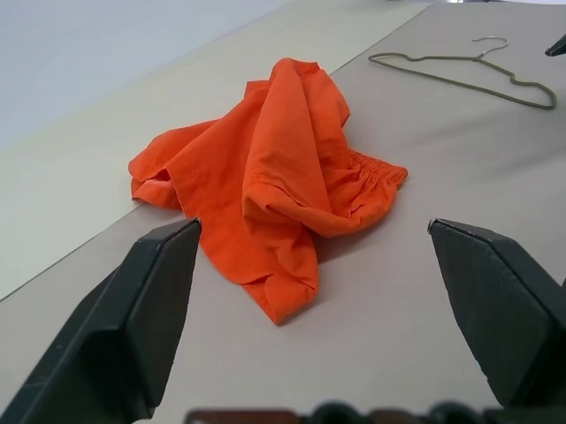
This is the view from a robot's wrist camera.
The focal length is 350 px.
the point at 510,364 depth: 6.8 centimetres.
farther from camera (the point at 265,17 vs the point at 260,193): The point at 265,17.
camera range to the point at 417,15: 67.1 centimetres.
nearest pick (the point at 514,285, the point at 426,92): The point at 514,285.
